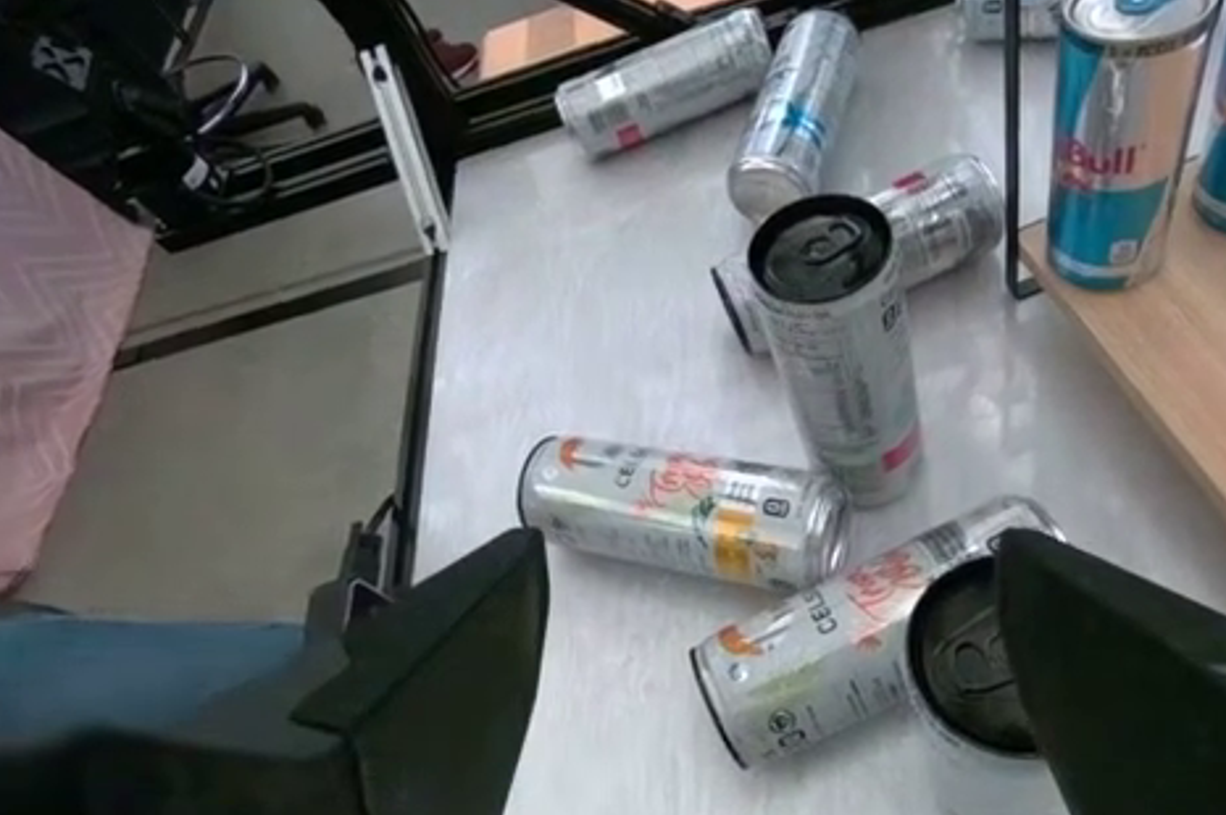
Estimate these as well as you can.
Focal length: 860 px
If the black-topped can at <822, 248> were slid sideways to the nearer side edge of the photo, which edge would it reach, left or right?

right

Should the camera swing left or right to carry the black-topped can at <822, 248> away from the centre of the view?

left

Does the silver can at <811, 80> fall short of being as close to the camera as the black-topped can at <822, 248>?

yes

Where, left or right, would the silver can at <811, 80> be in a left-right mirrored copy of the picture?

left

